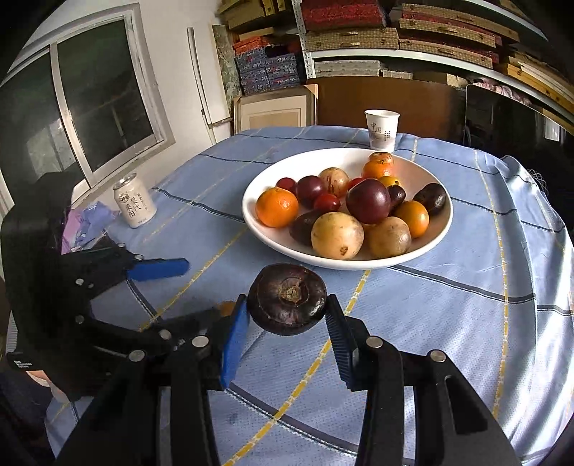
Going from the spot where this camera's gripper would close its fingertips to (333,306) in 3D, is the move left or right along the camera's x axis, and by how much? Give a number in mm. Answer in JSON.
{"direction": "right", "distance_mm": 22}

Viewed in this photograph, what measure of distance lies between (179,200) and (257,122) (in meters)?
1.22

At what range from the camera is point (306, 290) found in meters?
0.12

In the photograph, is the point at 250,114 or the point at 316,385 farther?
the point at 250,114

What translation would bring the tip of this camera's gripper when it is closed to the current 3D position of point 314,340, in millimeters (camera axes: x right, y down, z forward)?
(19, 38, 31)

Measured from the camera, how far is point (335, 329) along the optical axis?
0.315 feet

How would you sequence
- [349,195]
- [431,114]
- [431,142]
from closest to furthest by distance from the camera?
1. [349,195]
2. [431,142]
3. [431,114]

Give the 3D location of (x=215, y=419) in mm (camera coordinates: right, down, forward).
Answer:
(-54, 129, 119)

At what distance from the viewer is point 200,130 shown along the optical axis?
130.2 cm

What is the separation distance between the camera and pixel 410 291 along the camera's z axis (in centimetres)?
17.4

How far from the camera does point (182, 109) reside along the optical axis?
44.66 inches

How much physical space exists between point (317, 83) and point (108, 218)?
4.191 ft

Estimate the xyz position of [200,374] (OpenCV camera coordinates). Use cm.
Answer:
(-2.9, 4.3, 5.9)

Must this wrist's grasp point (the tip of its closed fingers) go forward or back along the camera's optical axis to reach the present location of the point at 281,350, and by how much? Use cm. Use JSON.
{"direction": "forward", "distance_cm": 2.9}

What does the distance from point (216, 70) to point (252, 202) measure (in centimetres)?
157.6

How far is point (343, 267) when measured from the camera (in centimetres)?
16.8

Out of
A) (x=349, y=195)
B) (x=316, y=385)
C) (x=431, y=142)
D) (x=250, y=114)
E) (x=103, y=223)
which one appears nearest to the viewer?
(x=316, y=385)

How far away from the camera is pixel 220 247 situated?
260 mm

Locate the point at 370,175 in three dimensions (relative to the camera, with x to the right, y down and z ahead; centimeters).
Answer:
(10.8, -9.1, 26.8)

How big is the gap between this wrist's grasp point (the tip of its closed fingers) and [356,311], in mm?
73

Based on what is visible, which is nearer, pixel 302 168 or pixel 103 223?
pixel 302 168

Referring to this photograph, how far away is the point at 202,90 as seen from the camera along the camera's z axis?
3.831 feet

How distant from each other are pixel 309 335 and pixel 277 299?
0.07 metres

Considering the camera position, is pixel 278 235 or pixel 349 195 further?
pixel 278 235

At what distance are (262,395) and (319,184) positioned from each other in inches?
8.83

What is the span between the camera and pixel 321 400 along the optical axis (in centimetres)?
12.5

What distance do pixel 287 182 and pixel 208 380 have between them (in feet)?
0.82
